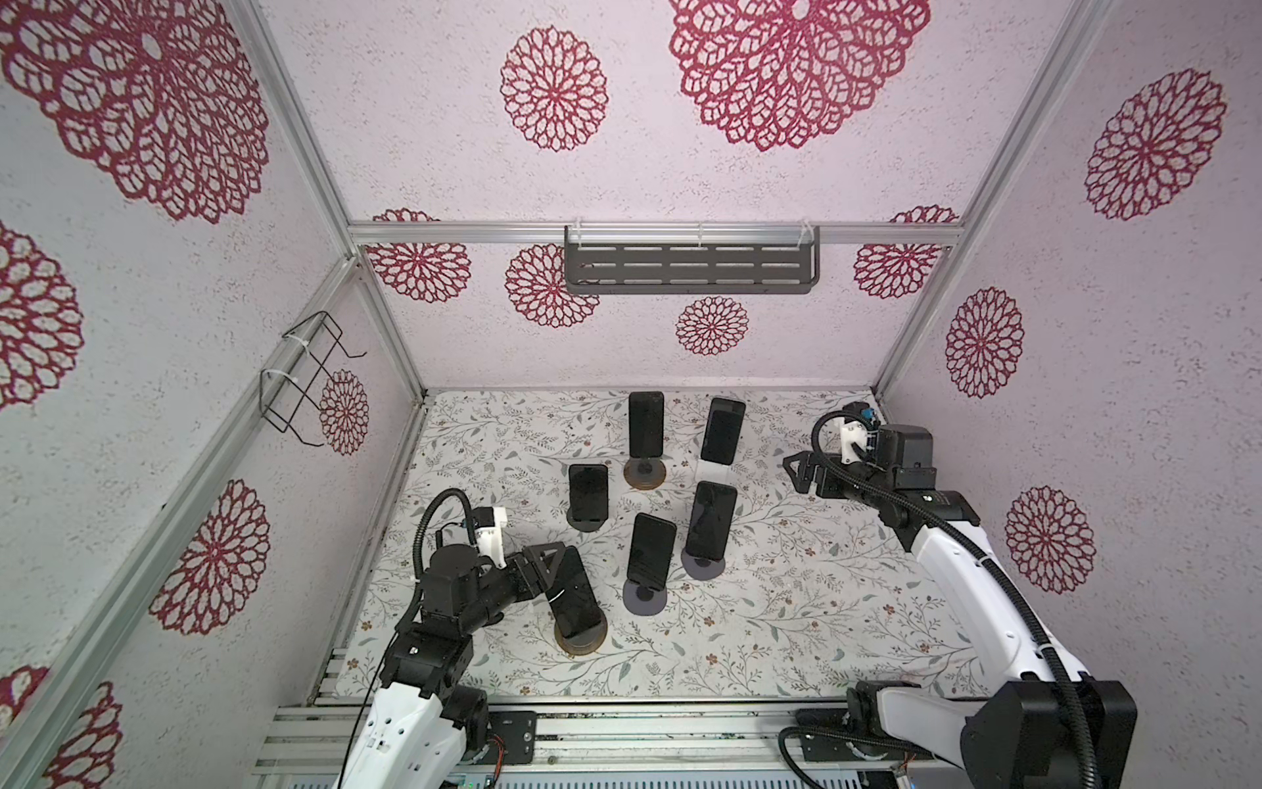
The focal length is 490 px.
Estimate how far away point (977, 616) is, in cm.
47.4
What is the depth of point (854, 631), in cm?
86.2
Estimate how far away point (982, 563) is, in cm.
50.0
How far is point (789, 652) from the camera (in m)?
0.841
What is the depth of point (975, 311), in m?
0.959
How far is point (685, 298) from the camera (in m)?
1.092
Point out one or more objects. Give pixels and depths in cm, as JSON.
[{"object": "back wooden base stand", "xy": [642, 473], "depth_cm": 107.4}, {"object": "dark left phone stand", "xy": [581, 519], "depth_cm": 96.1}, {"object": "back left black phone", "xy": [646, 415], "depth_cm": 97.6}, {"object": "grey round right stand", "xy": [699, 567], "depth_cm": 93.7}]
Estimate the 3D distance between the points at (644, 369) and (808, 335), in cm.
40.5
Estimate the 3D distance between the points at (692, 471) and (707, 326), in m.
0.349
